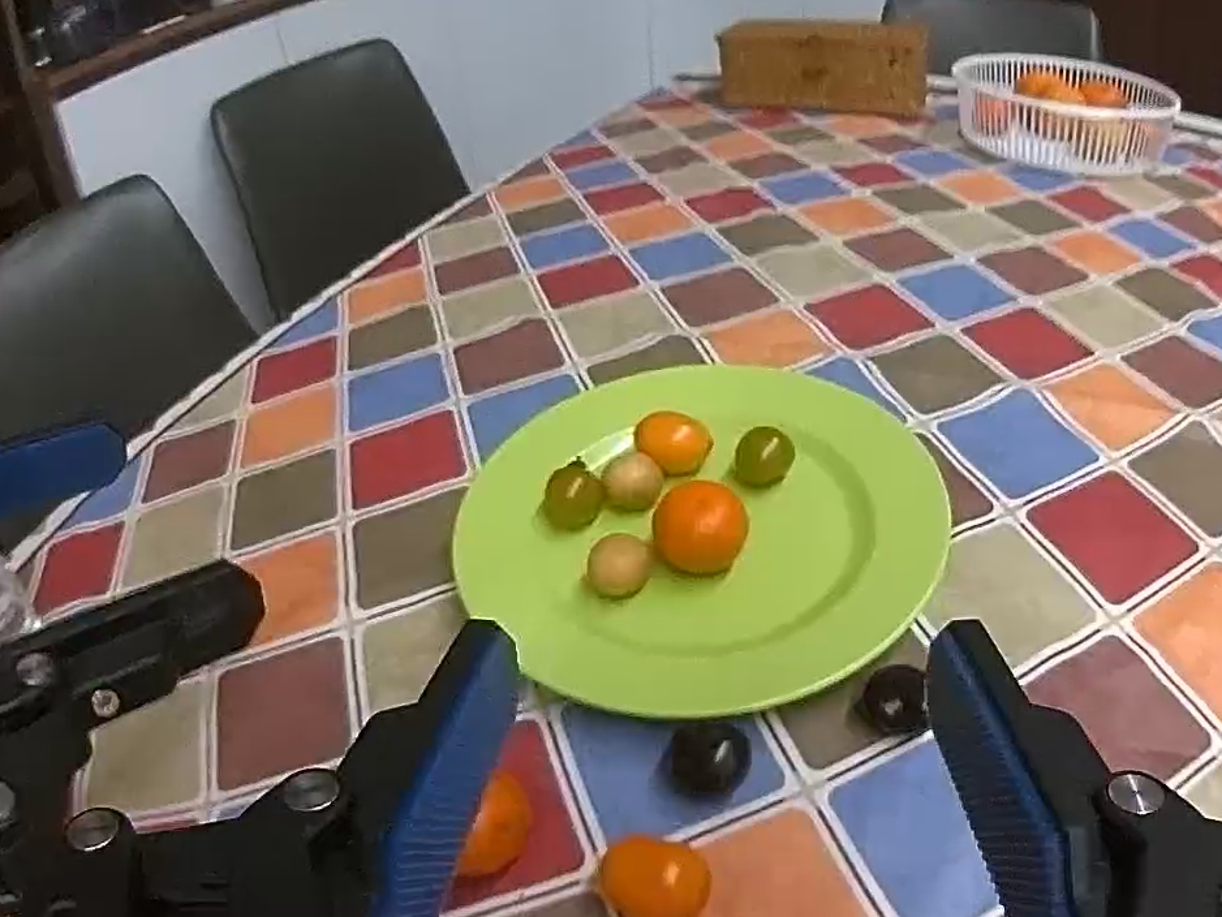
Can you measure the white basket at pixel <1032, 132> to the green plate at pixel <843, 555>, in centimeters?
58 cm
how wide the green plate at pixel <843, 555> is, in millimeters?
210 mm
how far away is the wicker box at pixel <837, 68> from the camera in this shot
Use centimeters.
87 cm
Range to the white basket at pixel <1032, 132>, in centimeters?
73 cm
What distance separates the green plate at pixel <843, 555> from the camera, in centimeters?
34 cm
